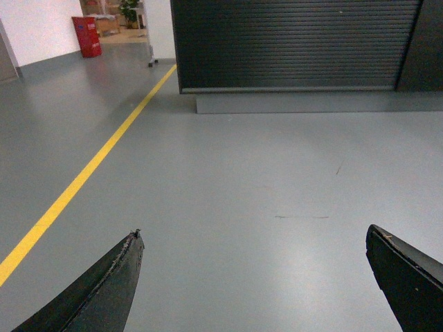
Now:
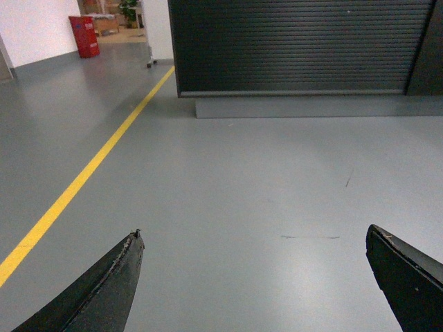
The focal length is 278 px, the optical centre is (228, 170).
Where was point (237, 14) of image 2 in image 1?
[235, 15]
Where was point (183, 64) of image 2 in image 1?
[185, 62]
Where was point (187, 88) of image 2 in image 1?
[189, 85]
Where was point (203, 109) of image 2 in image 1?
[203, 105]
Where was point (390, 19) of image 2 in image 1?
[379, 19]
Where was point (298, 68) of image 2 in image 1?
[293, 65]
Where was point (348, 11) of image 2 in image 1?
[340, 11]
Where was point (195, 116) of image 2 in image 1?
[196, 112]
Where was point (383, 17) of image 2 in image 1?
[373, 17]
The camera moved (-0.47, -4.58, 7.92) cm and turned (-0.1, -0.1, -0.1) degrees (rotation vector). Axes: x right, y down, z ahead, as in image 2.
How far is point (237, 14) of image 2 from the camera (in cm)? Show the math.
Match in image 1: (235, 15)
Lens distortion: small
Without the rotation = (235, 15) rotated by (0.1, 0.1, 0.1) degrees = (236, 14)
Parallax in x = 236 - 237 = -1 px, too small to triangulate
Depth by eye ≈ 140.1 cm
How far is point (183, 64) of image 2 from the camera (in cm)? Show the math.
Match in image 1: (185, 62)
Lens distortion: small
Without the rotation = (185, 62) rotated by (0.1, 0.1, 0.1) degrees = (186, 61)
Parallax in x = 186 - 183 = 3 px, too small to triangulate
Depth by eye ≈ 153.4 cm
